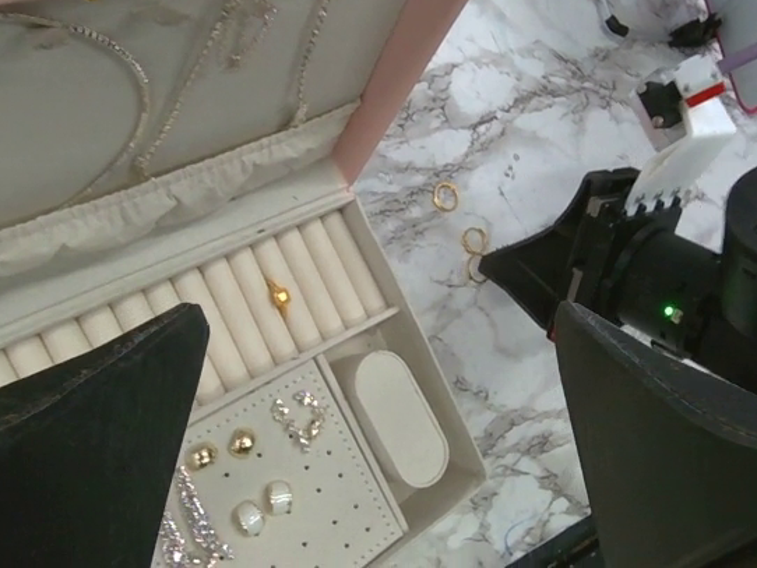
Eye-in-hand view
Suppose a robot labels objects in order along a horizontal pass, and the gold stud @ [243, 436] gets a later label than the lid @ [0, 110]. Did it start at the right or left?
Left.

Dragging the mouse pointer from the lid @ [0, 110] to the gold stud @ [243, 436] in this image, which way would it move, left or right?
Right.

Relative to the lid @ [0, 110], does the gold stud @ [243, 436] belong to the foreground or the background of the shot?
The background.

